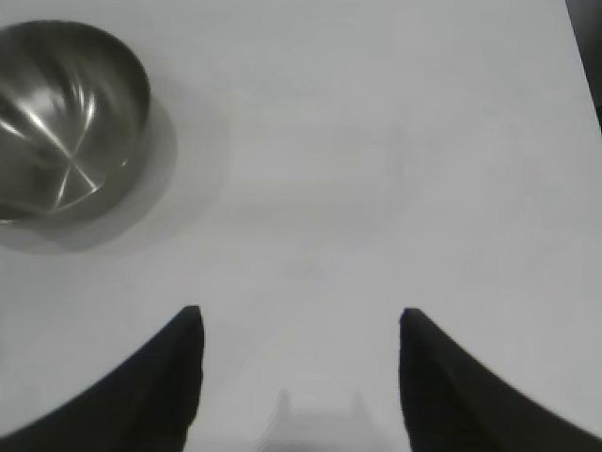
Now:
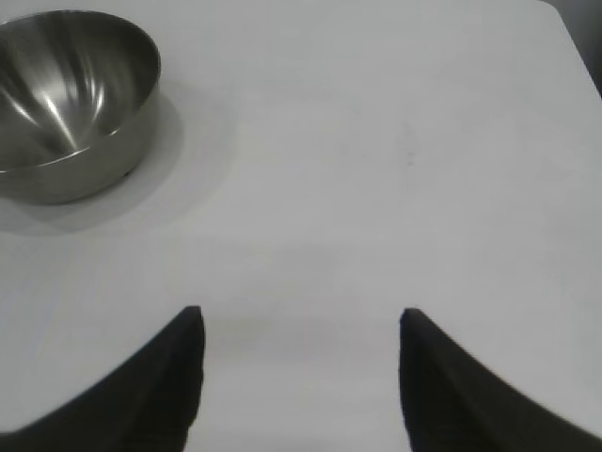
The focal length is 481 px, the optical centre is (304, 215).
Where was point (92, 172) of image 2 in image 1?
[96, 206]
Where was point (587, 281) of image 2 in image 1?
[542, 297]
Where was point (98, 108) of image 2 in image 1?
[89, 116]
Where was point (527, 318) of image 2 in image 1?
[487, 334]
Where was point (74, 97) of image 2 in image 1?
[61, 107]
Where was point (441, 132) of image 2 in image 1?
[424, 138]
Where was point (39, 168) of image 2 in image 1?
[47, 215]
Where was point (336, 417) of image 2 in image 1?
[325, 426]
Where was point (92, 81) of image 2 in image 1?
[80, 88]
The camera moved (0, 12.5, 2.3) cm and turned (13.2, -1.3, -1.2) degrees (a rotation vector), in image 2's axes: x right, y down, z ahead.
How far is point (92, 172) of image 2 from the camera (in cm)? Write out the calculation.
In image 1: (96, 206)
Lens distortion: small
Without the rotation = (96, 206) rotated by (-13.2, 1.3, 1.2) degrees = (104, 314)
Shift in y = 314 - 172 = 142 px
Pixels from centre = 314 - 215 = 99 px
Depth = (focal length · move down - pixels from centre · move ahead) / shift = (481 · 12.5 - 99 · 2.3) / 142 = (6012.5 - 227.7) / 142 = 5784.8 / 142 = 40.7 cm
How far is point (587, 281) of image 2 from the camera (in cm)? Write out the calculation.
In image 1: (542, 297)
Lens distortion: small
Without the rotation = (542, 297) rotated by (-13.2, 1.3, 1.2) degrees = (570, 425)
Shift in y = 425 - 281 = 144 px
Pixels from centre = 425 - 215 = 210 px
Depth = (focal length · move down - pixels from centre · move ahead) / shift = (481 · 12.5 - 210 · 2.3) / 144 = (6012.5 - 483) / 144 = 5529.5 / 144 = 38.4 cm
